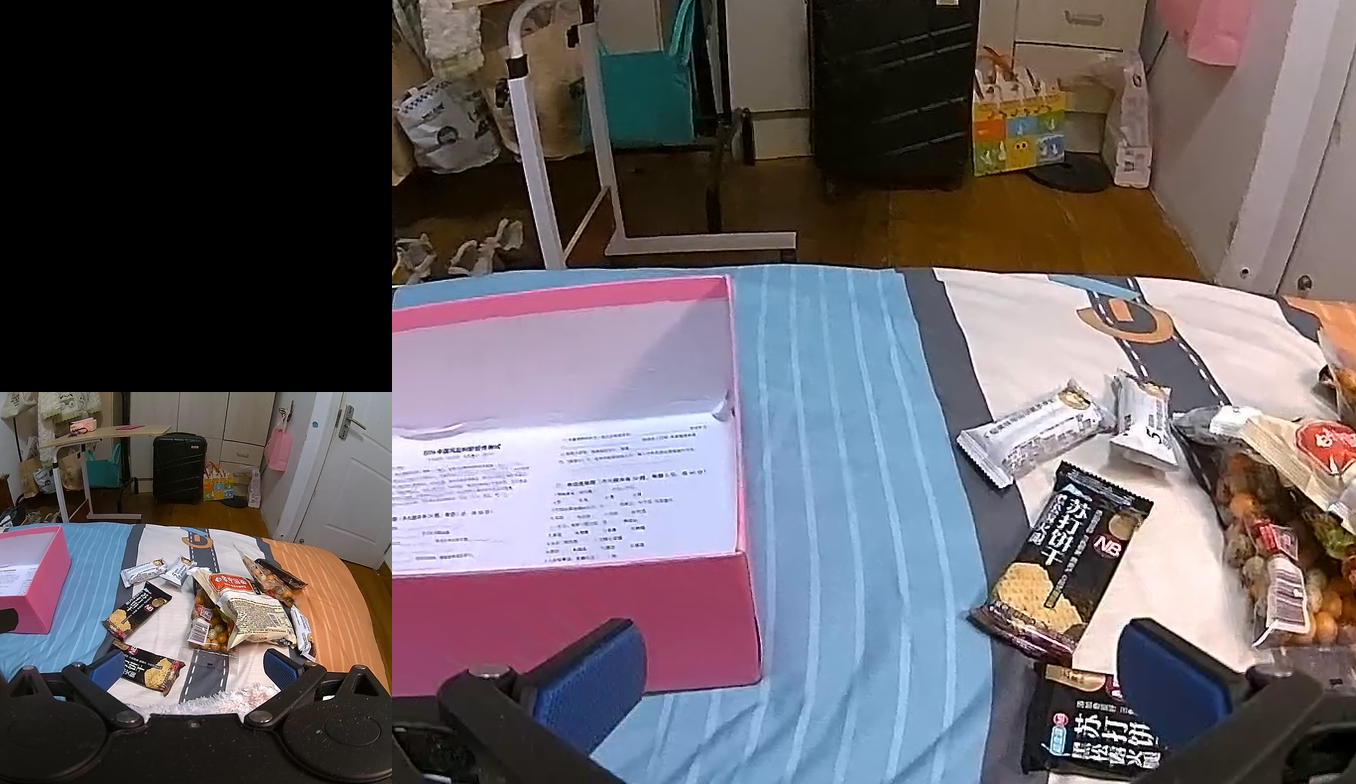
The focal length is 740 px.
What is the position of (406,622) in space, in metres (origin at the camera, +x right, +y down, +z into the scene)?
(-0.208, 0.098, 0.270)

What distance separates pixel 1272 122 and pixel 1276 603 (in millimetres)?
1181

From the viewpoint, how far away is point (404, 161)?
1463 mm

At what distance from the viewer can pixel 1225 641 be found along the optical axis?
0.359 meters

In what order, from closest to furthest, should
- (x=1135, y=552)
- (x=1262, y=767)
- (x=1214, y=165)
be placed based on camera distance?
(x=1262, y=767) < (x=1135, y=552) < (x=1214, y=165)

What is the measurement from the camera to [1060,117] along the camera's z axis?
1.739 m

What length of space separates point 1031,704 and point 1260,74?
1.332 m

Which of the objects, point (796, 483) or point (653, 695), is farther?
point (796, 483)

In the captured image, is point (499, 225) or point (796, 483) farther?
point (499, 225)

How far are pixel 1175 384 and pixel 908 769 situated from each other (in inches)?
13.83

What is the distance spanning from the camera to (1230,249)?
4.568 feet

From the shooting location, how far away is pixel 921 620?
377 mm

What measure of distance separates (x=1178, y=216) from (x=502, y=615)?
1701mm

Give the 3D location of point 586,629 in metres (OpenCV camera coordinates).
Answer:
(-0.125, 0.101, 0.293)

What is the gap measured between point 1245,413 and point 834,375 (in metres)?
0.278

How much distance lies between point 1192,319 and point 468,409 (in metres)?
0.575

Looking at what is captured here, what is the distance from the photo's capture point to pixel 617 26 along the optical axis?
63.54 inches

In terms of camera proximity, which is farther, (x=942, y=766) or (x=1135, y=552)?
(x=1135, y=552)

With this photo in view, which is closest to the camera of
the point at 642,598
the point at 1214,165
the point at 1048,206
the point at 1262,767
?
the point at 1262,767

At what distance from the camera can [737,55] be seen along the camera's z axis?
5.343 feet

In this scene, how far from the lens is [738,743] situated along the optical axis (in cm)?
32.0

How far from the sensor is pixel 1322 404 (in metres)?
0.505

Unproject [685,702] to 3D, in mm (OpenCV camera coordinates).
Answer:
(-94, 153, 336)
